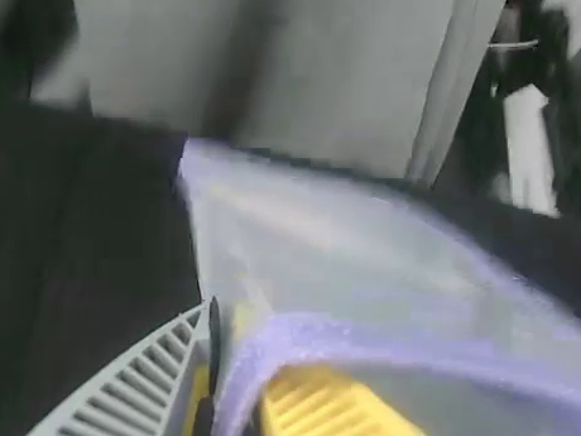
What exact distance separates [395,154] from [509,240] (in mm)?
278

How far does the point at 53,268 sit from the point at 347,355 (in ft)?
0.595

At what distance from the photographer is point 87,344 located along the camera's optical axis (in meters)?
0.238

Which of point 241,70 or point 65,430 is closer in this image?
point 65,430

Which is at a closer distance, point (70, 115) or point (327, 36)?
point (70, 115)

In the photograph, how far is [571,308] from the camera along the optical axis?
29.5 cm

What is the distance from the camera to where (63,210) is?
10.43 inches

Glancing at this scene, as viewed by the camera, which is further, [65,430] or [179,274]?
[179,274]

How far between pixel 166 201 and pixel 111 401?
0.625 ft

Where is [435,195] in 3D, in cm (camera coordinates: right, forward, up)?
(7.8, 31.0, 1.2)

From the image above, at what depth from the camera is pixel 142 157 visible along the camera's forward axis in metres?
0.287

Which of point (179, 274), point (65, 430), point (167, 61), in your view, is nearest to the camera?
point (65, 430)

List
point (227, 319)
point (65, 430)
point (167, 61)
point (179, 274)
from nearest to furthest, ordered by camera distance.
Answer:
1. point (65, 430)
2. point (227, 319)
3. point (179, 274)
4. point (167, 61)

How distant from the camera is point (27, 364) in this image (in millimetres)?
229

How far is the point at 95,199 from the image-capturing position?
0.271 m

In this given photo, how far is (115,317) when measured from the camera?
24.6 cm

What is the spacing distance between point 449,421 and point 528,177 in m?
1.226

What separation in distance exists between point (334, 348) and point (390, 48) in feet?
1.398

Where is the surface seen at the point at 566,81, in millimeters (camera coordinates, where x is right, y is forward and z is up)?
(599, 1273, 296)

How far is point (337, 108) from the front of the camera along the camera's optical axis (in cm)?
54.9

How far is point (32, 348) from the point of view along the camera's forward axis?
23.3 cm

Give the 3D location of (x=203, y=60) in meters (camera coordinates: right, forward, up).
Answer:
(-0.076, 0.503, 0.138)

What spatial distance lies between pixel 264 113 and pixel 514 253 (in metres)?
0.348
